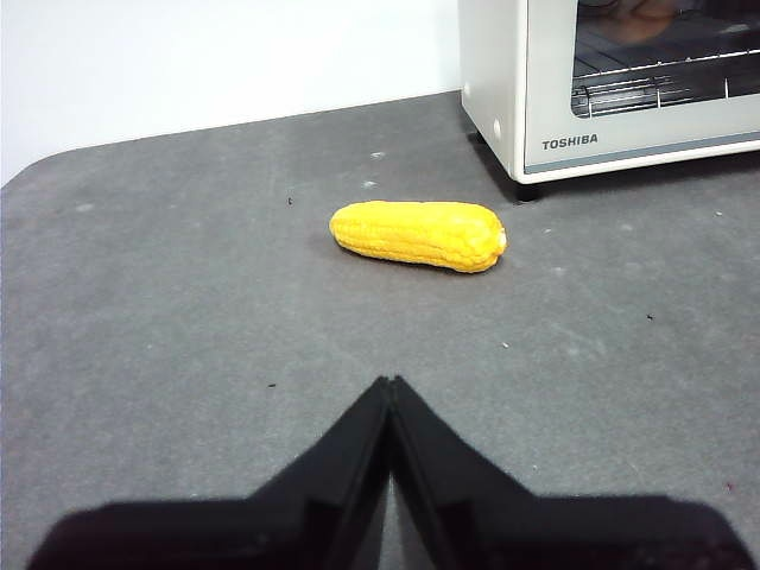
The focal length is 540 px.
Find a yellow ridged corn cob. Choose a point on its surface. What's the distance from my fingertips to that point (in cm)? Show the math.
Where the fingertips would meet: pixel (393, 415), depth ≈ 12.3 cm
Yellow ridged corn cob: pixel (460, 236), depth ≈ 34.2 cm
Forward = object depth - fingertip depth = 34.2 - 12.3 = 21.9 cm
Right of the fingertips ≈ 4.4 cm
Down from the fingertips ≈ -6.1 cm
Straight-line distance = √(forward² + right² + down²) = √(21.9² + 4.4² + (-6.1)²) = 23.2 cm
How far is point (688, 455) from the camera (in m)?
0.23
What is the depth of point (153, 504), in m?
0.06
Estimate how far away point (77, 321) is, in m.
0.37
